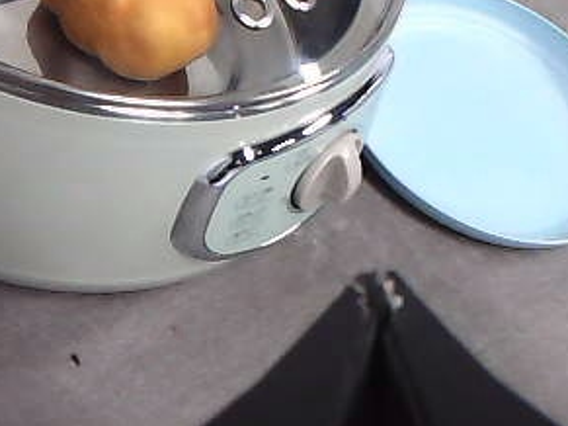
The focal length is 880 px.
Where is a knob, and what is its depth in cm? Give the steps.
Position in the image: (330, 178)
Endpoints: (300, 210), (362, 147)
Span in the image = √((362 − 300)² + (210 − 147)²) = 88 px
Physical span ≈ 3.6 cm
Distance from the camera = focal length × physical span ÷ span in the image = 880 × 3.6 ÷ 88 = 36.0 cm
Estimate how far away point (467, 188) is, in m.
0.50
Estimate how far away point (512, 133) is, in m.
0.54
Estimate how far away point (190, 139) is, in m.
0.30
